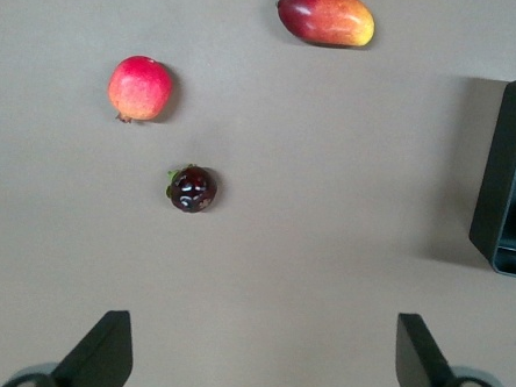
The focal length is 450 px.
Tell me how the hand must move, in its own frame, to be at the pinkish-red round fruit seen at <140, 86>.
left by 172 millimeters / up by 125 millimeters / forward by 385 millimeters
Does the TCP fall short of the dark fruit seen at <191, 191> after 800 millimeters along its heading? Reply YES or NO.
NO
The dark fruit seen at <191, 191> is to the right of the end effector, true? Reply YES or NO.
NO
